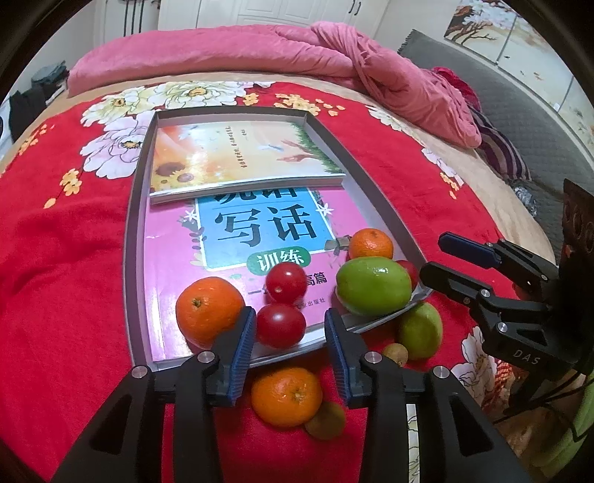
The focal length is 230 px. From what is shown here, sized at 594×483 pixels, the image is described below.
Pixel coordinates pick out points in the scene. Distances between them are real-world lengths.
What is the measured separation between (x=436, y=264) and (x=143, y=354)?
0.187 metres

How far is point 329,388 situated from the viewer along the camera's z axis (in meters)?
0.135

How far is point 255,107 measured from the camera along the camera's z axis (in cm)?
27.0

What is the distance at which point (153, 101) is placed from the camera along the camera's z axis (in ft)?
0.858

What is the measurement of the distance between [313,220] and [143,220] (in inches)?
5.93

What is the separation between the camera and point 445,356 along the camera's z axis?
0.531 feet

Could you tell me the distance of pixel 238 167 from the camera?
0.210m

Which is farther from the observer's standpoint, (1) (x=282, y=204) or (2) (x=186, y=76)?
(2) (x=186, y=76)

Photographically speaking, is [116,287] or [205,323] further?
[116,287]

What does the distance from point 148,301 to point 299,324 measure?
0.101 m

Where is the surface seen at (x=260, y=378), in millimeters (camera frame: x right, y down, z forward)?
(-18, 68, 112)

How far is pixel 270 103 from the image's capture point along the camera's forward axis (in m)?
0.325

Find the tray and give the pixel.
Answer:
(130,260)

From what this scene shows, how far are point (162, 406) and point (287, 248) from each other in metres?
0.143

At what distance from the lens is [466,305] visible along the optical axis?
113 mm

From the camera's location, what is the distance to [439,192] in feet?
0.998

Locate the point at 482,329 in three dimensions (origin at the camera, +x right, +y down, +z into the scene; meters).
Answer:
(0.109, 0.043, 0.092)

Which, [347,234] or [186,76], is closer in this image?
[347,234]
